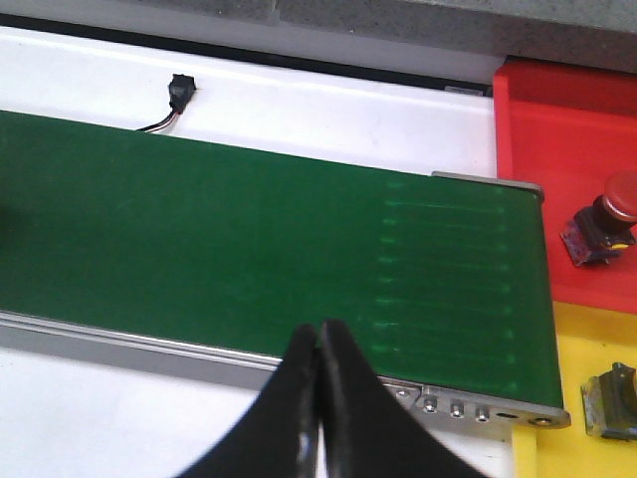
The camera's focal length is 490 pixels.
- Along the direction of approach, how far does the yellow tray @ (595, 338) lie ahead of the tips?
A: 20.7 cm
B: 35.7 cm
- A
- Sideways, where's the red button compared to the fingertips?
A: 20.3 cm left
B: 20.3 cm right
- B
- if the hand moves 10 cm straight ahead, does it still fall short of the red button
A: No
B: Yes
- B
- Relative to my gripper, is the yellow tray on the left or the right?
A: right
B: left
- A
